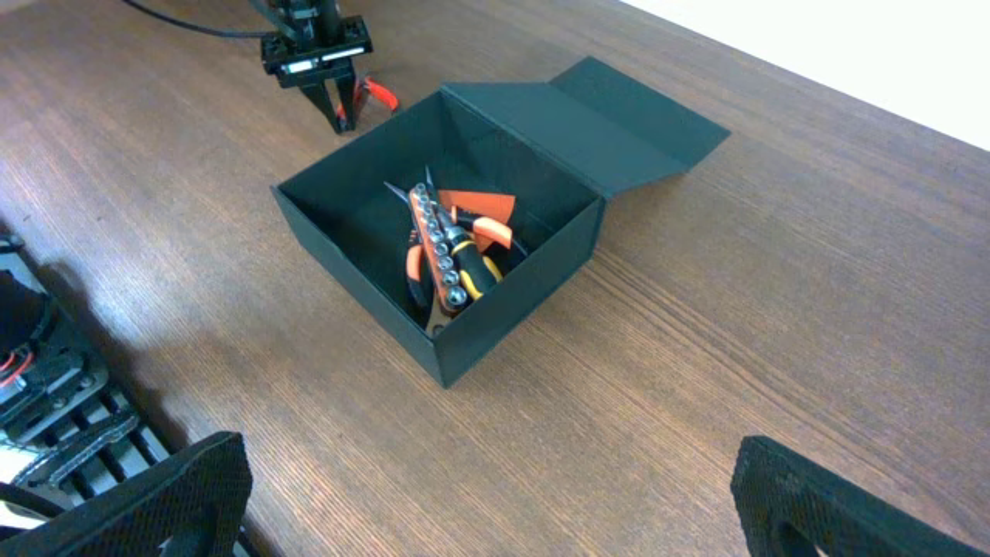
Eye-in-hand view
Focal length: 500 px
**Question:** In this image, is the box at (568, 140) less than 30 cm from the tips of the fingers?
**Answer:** No

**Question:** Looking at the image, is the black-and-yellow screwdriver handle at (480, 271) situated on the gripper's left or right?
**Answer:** Left

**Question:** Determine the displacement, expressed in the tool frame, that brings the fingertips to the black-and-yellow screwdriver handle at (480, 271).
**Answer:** Left: 1.0 cm / down: 9.2 cm / forward: 29.6 cm

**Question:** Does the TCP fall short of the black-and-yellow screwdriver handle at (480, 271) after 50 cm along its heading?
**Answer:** No

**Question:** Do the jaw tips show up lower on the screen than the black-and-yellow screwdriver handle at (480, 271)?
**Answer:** Yes

